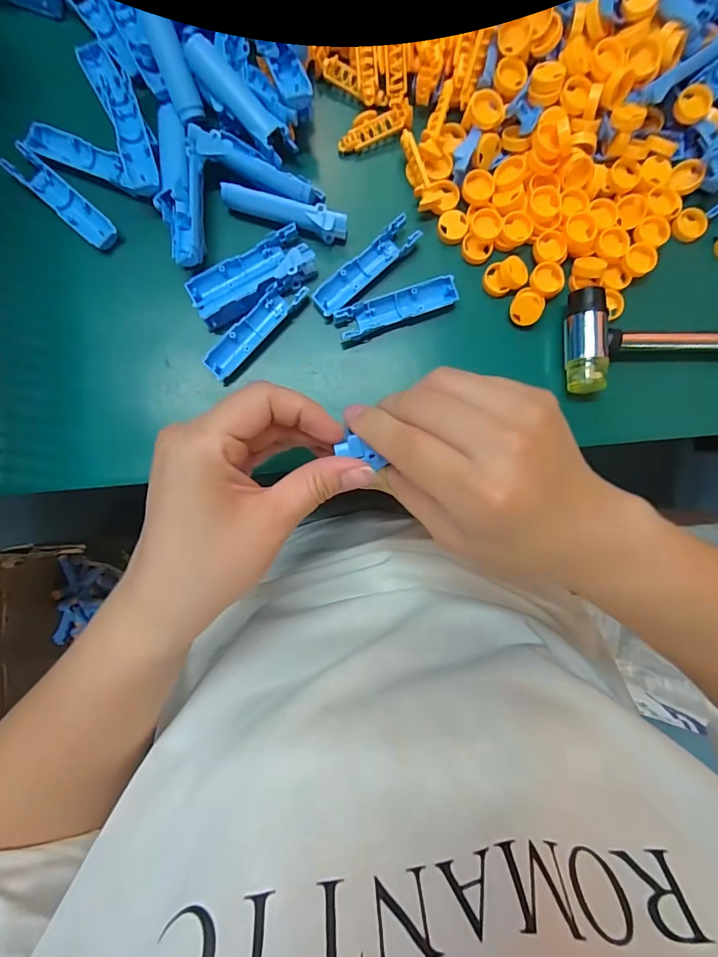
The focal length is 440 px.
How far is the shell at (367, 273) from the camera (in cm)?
27.6
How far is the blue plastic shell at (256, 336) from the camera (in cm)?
27.3
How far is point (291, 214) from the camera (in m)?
0.266
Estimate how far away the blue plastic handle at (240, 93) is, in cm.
26.2
